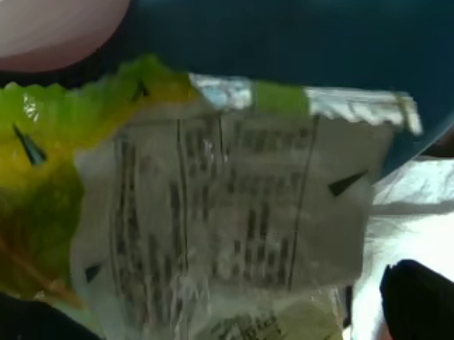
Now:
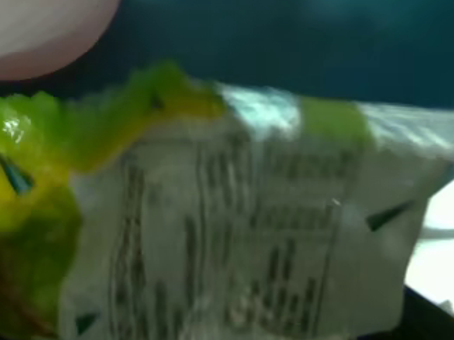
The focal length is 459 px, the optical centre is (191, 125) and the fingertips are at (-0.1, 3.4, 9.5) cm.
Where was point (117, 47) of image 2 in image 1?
[126, 43]
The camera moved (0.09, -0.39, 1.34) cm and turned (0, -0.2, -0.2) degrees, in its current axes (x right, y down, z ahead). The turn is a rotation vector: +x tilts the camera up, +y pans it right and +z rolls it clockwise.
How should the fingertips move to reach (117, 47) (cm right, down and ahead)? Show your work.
In image 1: (126, 43)
Lens distortion: small
Corrected for the turn = (126, 43) rotated by (0, 0.2, 0.2) degrees = (128, 43)
Disparity in x = 128 − 117 = 11 px
Pixels from centre = 128 − 191 = -63 px
Depth = (focal length × move right − pixels from centre × move ahead) ÷ disparity = (459 × 0.09 − (-63) × 1.34) ÷ 11 = (41.31 − (-84.42)) ÷ 11 = 125.73 ÷ 11 = 11.4 cm
Right of the camera = (x − centre x) × depth ÷ focal length = (117 − 191) × 11.4 ÷ 459 = -1.8 cm
Down from the camera = (y − centre y) × depth ÷ focal length = (47 − 125) × 11.4 ÷ 459 = -1.9 cm
From the fingertips = (right, down, depth) − fingertips = (-1.8, -1.9, 11.4) − (-0.1, 3.4, 9.5) = (-1.7, -5.3, 1.9) cm
Is that point where the fingertips would close? no
